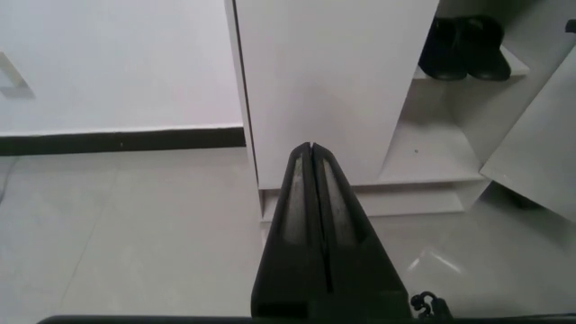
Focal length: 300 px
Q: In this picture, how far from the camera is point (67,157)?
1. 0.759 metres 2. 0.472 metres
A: 1
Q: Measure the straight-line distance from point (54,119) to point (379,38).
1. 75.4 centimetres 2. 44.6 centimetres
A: 1
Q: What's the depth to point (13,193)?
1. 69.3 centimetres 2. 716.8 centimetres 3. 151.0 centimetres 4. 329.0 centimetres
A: 1
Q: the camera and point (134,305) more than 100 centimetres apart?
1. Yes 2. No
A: 2
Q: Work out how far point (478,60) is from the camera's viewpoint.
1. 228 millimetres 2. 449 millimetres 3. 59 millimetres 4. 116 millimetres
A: 2
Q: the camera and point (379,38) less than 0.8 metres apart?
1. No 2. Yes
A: 2
